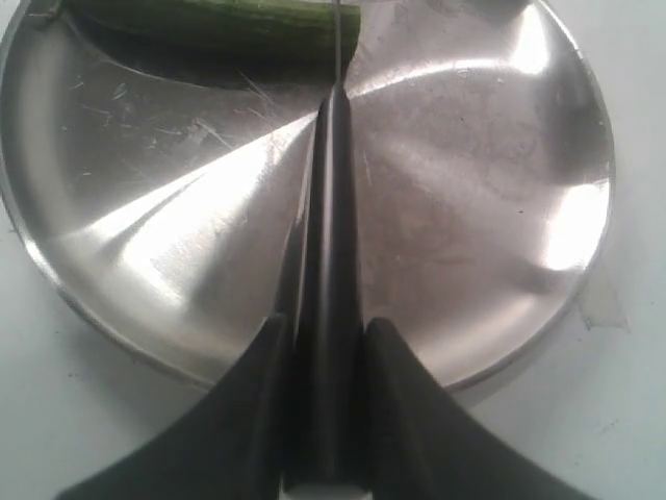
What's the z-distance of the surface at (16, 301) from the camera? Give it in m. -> roughly 0.180 m
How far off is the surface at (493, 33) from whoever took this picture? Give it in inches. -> roughly 10.2 in
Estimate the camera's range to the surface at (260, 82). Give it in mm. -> roughly 223 mm
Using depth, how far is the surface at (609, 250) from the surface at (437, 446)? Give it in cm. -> roughly 18.9 cm
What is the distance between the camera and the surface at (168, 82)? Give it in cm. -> roughly 21.7 cm
